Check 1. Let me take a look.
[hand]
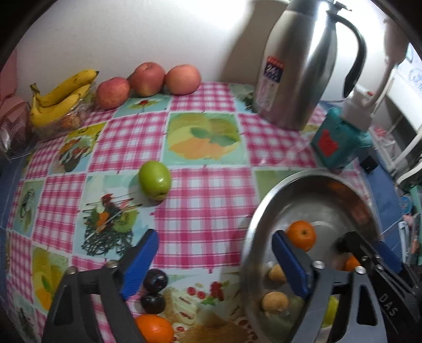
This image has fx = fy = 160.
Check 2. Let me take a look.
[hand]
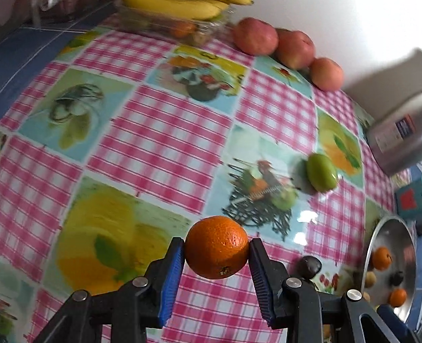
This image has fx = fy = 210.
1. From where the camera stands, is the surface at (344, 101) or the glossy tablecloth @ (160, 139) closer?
glossy tablecloth @ (160, 139)
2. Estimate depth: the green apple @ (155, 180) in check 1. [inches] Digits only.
6.3
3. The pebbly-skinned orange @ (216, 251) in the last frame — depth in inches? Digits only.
4.0
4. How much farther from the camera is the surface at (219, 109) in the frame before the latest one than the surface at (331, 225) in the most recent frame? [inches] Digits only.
1.8
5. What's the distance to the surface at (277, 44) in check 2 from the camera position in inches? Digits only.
12.4
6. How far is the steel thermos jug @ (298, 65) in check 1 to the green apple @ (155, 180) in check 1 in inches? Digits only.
9.9
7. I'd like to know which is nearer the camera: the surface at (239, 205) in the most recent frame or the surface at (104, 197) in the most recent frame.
surface at (104, 197) in the most recent frame
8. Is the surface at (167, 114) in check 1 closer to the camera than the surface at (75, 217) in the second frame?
no
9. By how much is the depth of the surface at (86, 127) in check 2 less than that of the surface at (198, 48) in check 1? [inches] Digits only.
2.5
